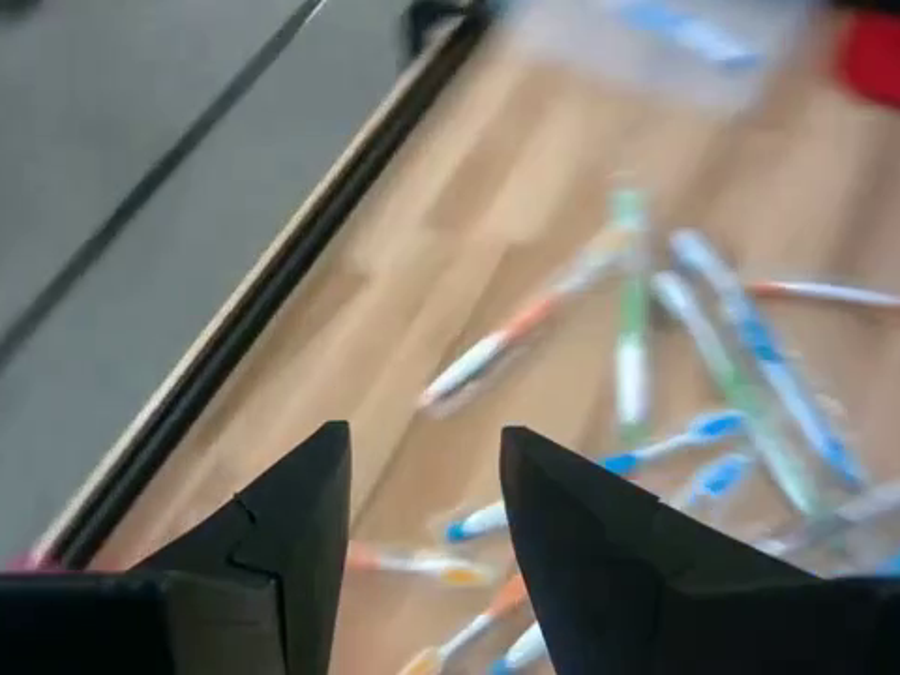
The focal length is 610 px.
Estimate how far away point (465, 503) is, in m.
0.36
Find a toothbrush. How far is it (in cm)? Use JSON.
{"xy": [696, 254], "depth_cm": 40.0}
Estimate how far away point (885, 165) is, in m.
0.42
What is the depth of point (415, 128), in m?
0.51
